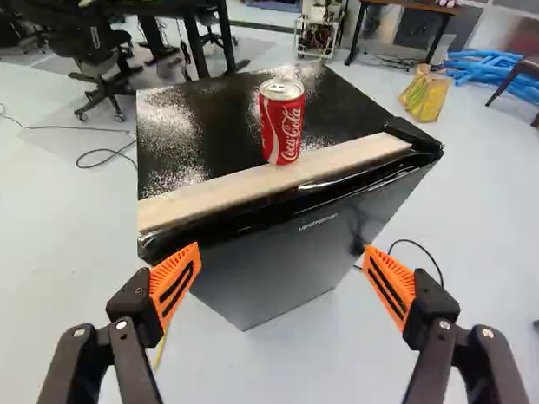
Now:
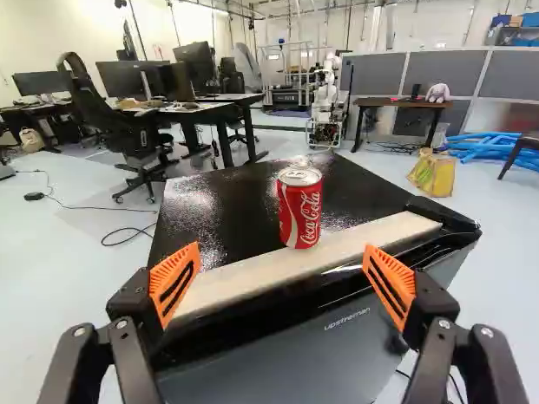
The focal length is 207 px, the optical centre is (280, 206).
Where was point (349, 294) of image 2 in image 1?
[322, 202]
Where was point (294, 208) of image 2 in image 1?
[276, 124]
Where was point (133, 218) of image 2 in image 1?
[104, 139]
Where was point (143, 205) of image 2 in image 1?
[112, 124]
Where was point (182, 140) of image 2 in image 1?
[143, 39]
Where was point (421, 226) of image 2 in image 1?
[393, 146]
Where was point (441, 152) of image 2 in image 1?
[439, 70]
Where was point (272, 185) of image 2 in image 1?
[254, 100]
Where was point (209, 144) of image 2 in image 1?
[177, 46]
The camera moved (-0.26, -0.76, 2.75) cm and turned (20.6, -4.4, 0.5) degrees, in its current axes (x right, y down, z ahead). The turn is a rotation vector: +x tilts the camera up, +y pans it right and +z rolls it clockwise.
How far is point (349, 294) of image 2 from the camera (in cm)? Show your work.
In image 1: (322, 202)
Lens distortion: small
Corrected for the turn = (322, 202) rotated by (-20.6, 4.4, -0.5) degrees = (342, 280)
Shift in y = 280 − 294 = -14 px
Pixels from centre = 280 − 206 = 74 px
Depth = (focal length × move down − pixels from centre × move ahead) / shift = (207 × (-0.76) − 74 × 2.75) / (-14) = (-157.32 − 203.5) / (-14) = -360.82 / (-14) = 25.8 cm
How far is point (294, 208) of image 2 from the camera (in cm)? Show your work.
In image 1: (276, 124)
Lens distortion: small
Corrected for the turn = (276, 124) rotated by (-20.6, 4.4, -0.5) degrees = (291, 202)
Shift in y = 202 − 208 = -6 px, too small to triangulate
Depth ≈ 25.0 cm
